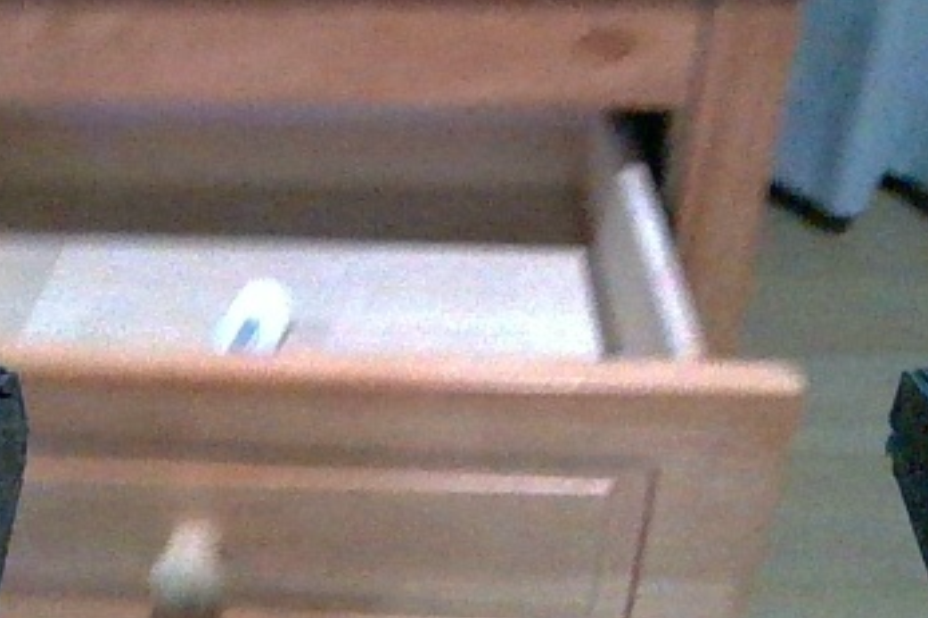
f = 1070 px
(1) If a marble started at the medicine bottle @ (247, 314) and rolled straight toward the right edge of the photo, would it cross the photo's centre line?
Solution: yes
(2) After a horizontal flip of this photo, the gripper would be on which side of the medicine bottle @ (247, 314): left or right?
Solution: left
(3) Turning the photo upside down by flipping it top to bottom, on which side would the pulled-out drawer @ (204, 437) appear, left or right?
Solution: left
